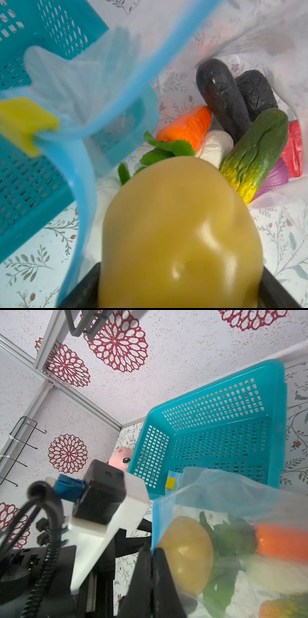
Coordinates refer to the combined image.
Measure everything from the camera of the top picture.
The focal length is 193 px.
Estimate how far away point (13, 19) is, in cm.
24.7
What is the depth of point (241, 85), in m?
0.269
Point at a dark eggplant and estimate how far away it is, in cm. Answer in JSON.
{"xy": [220, 101], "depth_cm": 23.9}
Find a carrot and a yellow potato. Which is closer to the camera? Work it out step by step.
Carrot: pixel (188, 126), depth ≈ 20.5 cm
Yellow potato: pixel (178, 249), depth ≈ 6.1 cm
Comparison: 6.1 < 20.5
Closer to the camera: yellow potato
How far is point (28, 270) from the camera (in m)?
0.235
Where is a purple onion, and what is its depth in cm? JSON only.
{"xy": [274, 177], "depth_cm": 22.0}
